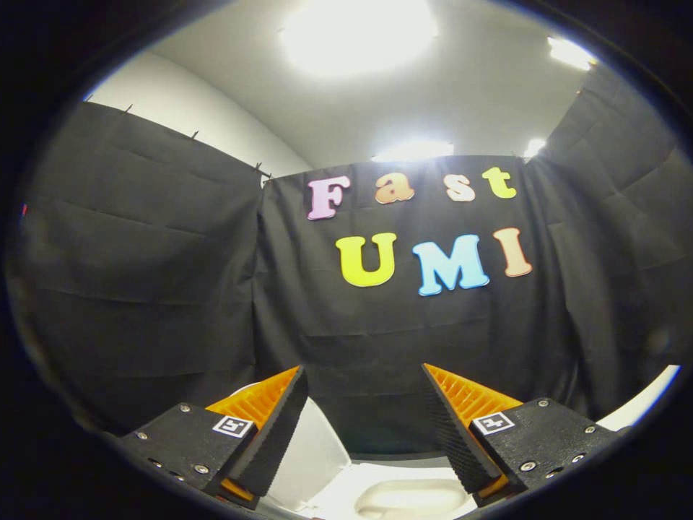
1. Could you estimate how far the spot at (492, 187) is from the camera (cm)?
119.1 centimetres
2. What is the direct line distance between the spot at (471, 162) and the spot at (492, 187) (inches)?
10.4 inches
